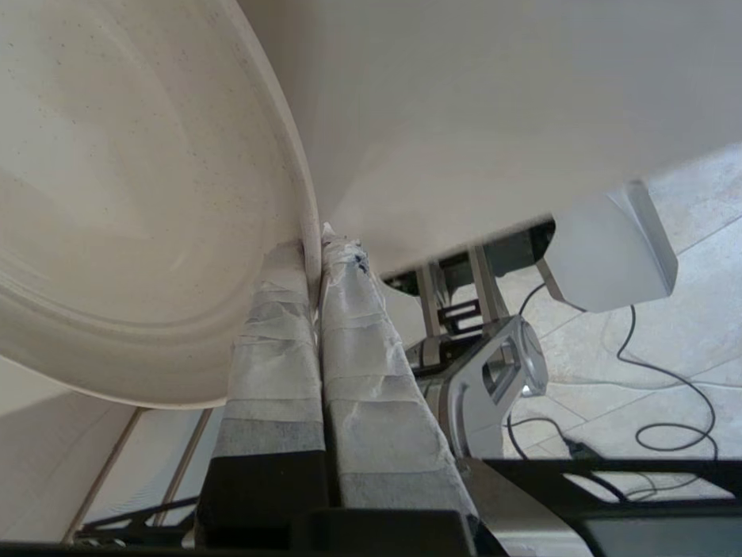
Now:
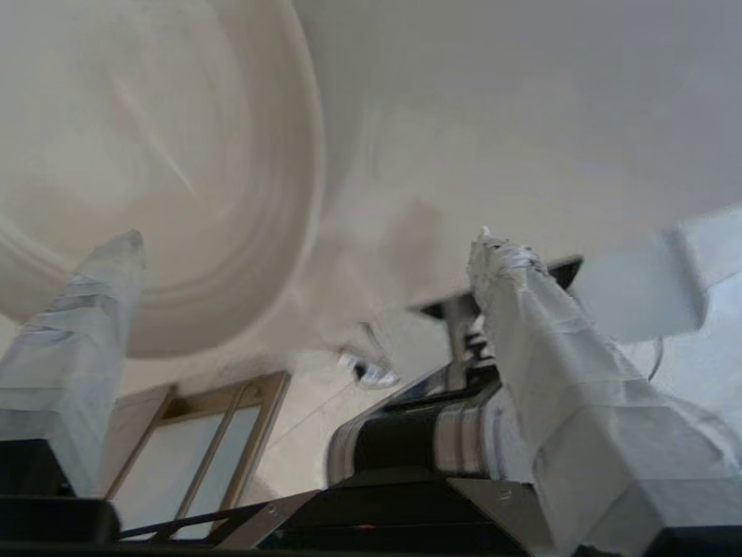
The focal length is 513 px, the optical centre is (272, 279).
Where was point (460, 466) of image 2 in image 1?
hidden
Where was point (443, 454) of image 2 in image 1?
hidden
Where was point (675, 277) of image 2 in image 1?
[644, 244]
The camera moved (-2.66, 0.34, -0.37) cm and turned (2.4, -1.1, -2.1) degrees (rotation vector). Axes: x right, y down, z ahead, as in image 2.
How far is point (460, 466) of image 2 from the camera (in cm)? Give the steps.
Same point in image 1: hidden, so can't triangulate
Depth by eye ≈ 47.1 cm
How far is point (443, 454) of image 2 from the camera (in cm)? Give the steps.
Same point in image 1: hidden, so can't triangulate
Depth by eye ≈ 48.4 cm
